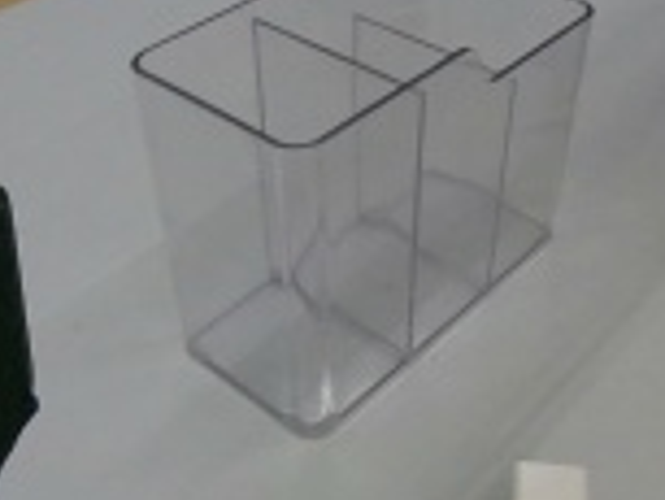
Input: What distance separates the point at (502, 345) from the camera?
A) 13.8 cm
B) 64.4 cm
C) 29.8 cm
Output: C
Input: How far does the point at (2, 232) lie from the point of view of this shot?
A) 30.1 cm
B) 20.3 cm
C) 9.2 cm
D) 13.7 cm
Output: C
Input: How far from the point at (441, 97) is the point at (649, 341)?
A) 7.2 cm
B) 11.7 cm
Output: B
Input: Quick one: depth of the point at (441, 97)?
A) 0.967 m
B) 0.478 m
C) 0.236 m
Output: C
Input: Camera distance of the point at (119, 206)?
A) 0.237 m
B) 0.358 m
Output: B
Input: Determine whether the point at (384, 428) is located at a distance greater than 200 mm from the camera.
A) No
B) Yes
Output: B
